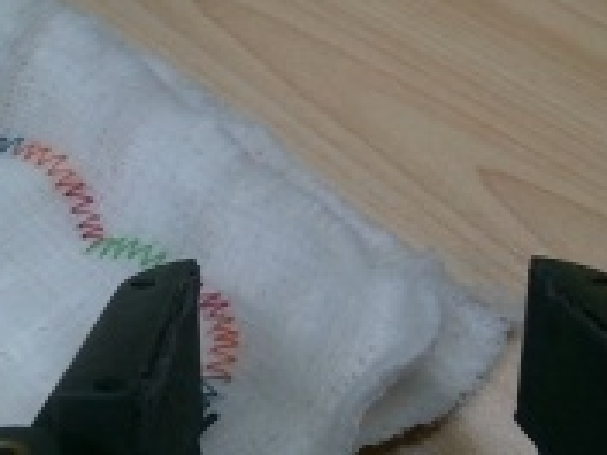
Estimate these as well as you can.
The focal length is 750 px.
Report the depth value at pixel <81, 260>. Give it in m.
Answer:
Roughly 0.107m from the viewpoint.
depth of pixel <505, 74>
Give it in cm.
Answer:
That's 16.0cm.
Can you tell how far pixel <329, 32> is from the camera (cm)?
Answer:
I'd estimate 16.5cm.
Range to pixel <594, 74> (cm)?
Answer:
I'd say 16.1cm.
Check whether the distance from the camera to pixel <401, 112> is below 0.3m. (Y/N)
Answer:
Y
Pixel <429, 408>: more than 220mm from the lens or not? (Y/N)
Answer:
N
